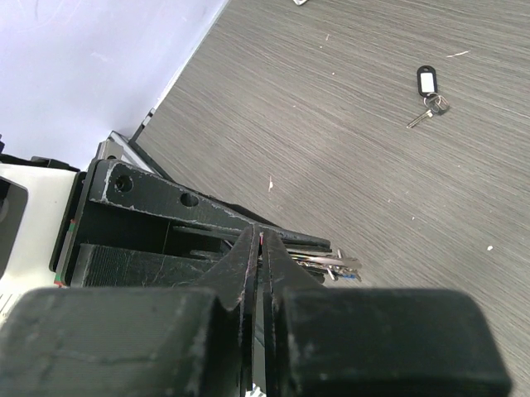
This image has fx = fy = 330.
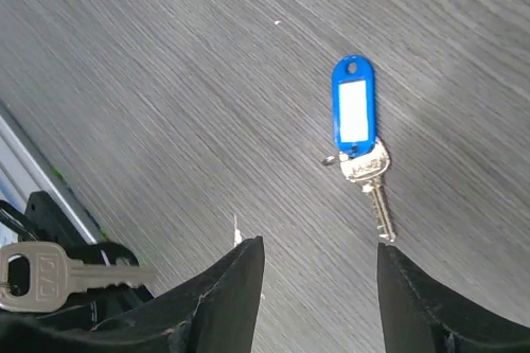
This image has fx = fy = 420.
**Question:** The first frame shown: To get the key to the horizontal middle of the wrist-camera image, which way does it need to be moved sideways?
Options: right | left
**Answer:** left

